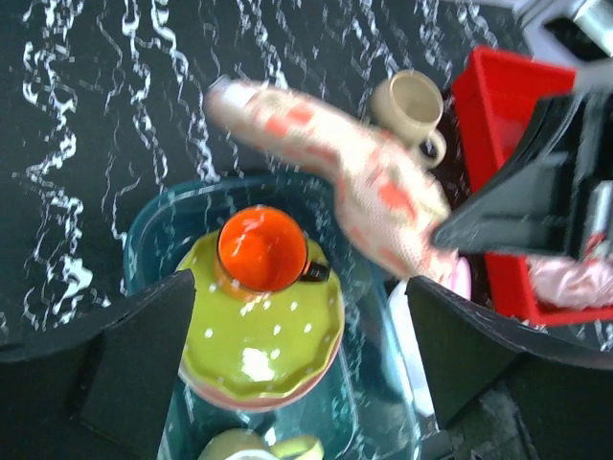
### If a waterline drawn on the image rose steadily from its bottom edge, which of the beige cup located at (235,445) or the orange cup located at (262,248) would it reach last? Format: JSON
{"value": "the orange cup"}

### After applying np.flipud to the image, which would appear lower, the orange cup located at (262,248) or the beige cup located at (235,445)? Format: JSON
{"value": "the orange cup"}

